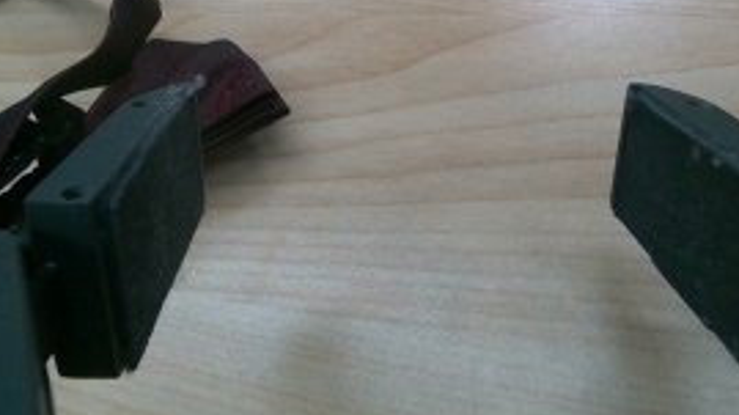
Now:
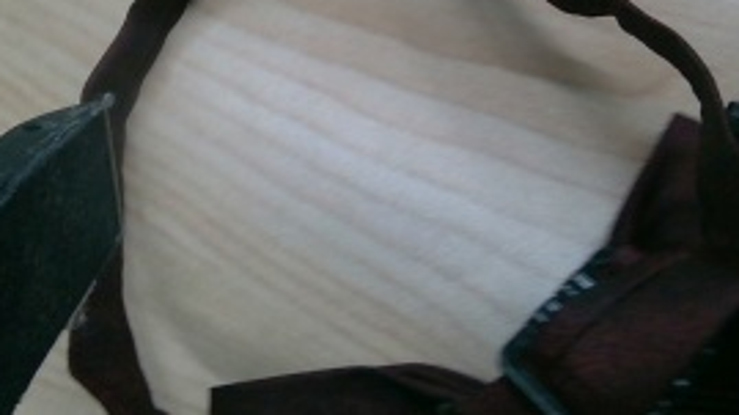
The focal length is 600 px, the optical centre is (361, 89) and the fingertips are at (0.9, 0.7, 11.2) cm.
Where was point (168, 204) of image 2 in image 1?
out of view
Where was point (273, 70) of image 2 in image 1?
out of view
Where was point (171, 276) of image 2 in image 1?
out of view
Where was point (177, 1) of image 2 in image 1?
out of view
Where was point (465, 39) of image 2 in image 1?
[64, 40]
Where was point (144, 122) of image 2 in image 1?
out of view
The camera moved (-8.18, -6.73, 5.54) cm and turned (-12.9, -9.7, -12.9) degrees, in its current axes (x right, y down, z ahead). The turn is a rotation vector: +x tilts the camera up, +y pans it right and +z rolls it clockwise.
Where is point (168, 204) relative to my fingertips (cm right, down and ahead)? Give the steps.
In image 1: out of view, so can't triangulate
Depth by eye ≈ 13.8 cm
Right of the camera = (x − centre x) × depth / focal length = (168 − 361) × 13.8 / 600 = -4.4 cm
Down from the camera = (y − centre y) × depth / focal length = (204 − 89) × 13.8 / 600 = 2.6 cm
From the fingertips = (right, down, depth) − fingertips = (-4.4, 2.6, 13.8) − (0.9, 0.7, 11.2) = (-5.3, 1.9, 2.6) cm
Between the fingers? no
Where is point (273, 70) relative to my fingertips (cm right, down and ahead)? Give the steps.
In image 1: out of view, so can't triangulate
Depth by eye ≈ 15.1 cm
Right of the camera = (x − centre x) × depth / focal length = (273 − 361) × 15.1 / 600 = -2.2 cm
Down from the camera = (y − centre y) × depth / focal length = (70 − 89) × 15.1 / 600 = -0.5 cm
From the fingertips = (right, down, depth) − fingertips = (-2.2, -0.5, 15.1) − (0.9, 0.7, 11.2) = (-3.1, -1.2, 3.9) cm
Between the fingers? no
